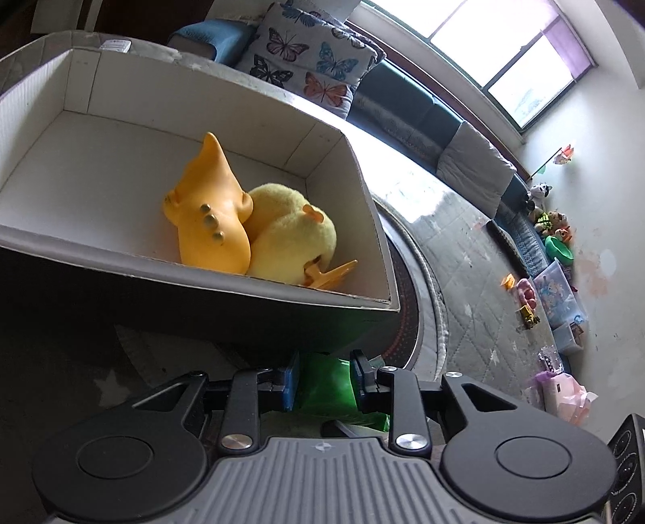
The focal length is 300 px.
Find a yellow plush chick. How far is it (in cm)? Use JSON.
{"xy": [301, 237], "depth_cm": 17.6}
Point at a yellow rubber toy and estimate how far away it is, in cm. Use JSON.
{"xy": [209, 208], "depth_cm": 14.5}
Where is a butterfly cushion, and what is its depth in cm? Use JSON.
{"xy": [310, 57], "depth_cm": 113.5}
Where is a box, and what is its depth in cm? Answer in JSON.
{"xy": [99, 132], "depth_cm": 17.7}
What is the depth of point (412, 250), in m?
0.347
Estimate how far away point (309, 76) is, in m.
1.181
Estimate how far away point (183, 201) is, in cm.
15.5
